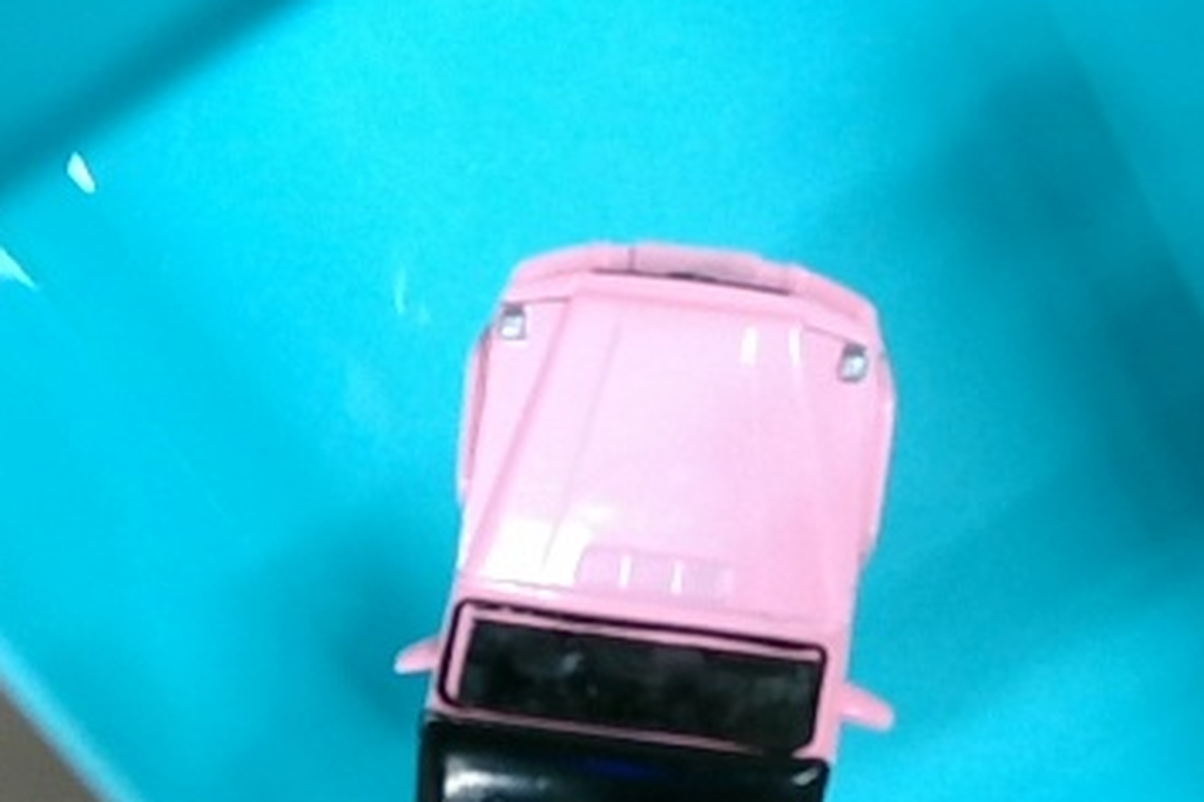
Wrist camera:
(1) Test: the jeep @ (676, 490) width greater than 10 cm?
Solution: No.
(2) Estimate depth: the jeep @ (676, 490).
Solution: 14.4 cm.
